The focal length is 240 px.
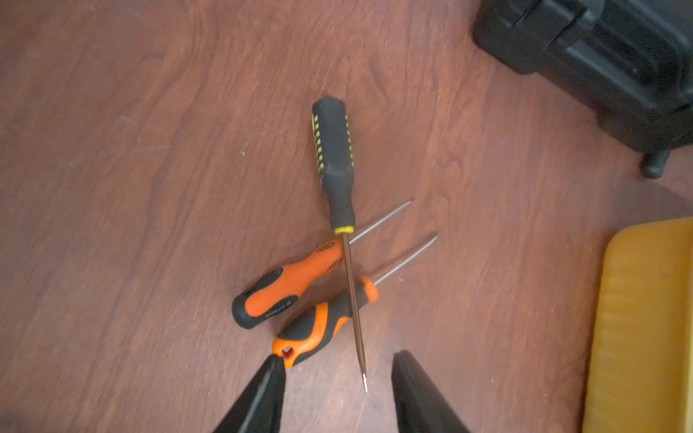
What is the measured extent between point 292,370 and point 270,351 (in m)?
0.02

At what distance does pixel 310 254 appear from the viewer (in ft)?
0.60

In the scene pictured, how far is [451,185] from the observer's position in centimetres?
21.4

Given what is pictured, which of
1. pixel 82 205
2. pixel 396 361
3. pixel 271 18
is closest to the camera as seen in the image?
pixel 396 361

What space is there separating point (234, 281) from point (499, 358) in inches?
8.87

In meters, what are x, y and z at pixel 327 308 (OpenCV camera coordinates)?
(-0.010, 0.055, 0.164)

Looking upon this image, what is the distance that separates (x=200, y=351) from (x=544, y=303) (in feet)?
0.94

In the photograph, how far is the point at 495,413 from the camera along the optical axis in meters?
0.20

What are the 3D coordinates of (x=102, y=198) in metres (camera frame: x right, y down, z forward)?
(-0.159, -0.015, 0.161)

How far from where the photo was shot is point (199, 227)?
17.1cm

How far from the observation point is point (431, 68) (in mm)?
222

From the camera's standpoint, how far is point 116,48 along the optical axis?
0.564 feet

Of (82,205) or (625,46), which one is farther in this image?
(625,46)

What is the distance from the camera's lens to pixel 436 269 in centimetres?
20.3

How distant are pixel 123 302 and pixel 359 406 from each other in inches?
6.91

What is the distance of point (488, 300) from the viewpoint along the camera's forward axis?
0.21 metres

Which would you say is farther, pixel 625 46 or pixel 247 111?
pixel 625 46
